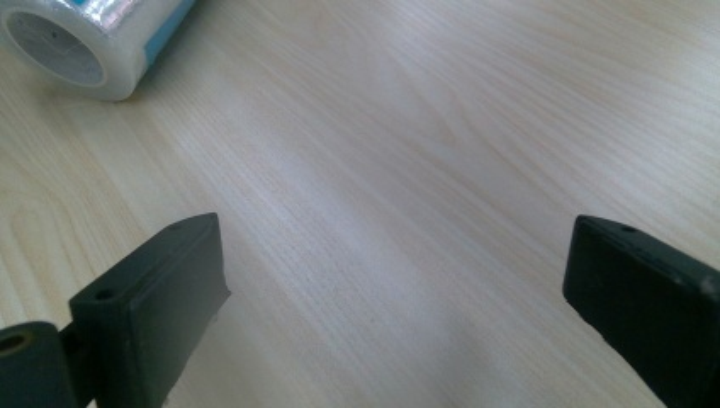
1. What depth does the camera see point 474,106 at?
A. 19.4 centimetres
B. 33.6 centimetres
A
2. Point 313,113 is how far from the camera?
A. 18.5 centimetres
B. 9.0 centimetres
A
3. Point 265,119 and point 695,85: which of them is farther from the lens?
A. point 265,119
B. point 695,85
B
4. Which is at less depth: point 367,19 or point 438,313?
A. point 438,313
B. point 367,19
A
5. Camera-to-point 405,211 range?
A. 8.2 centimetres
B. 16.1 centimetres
B
